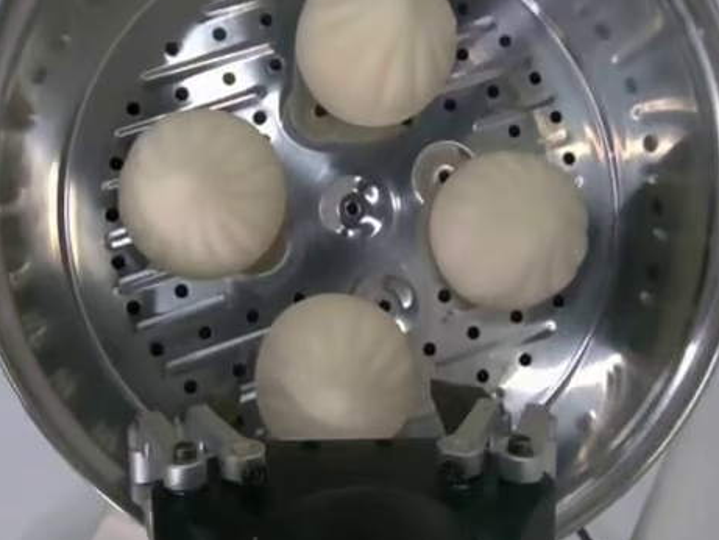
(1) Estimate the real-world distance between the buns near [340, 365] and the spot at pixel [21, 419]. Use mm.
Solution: About 292 mm.
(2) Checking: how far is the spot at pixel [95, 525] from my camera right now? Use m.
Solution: About 0.373 m.
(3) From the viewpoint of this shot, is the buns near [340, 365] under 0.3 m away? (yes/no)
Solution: Yes.
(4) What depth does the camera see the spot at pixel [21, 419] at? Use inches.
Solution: About 14.5 in.
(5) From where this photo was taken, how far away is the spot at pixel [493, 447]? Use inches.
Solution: About 6.6 in.
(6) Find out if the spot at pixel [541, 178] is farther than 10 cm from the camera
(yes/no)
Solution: Yes.
